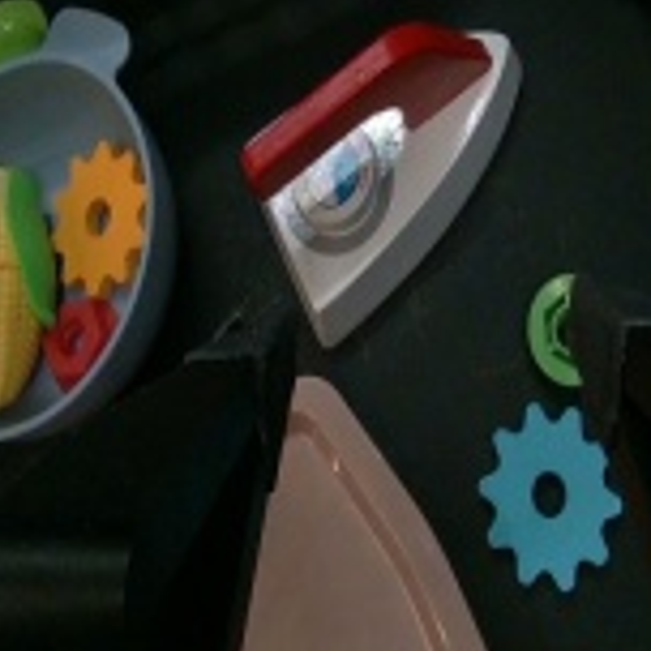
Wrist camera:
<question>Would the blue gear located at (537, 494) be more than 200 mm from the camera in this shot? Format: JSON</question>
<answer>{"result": true}</answer>
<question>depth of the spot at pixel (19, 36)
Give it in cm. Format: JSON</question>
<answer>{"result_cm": 30.7}</answer>
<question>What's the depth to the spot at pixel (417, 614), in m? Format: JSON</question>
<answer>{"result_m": 0.259}</answer>
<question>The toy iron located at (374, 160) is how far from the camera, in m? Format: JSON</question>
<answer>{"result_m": 0.261}</answer>
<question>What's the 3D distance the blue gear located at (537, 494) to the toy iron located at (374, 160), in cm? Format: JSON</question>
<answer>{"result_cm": 11.5}</answer>
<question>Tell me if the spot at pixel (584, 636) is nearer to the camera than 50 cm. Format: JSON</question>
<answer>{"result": true}</answer>
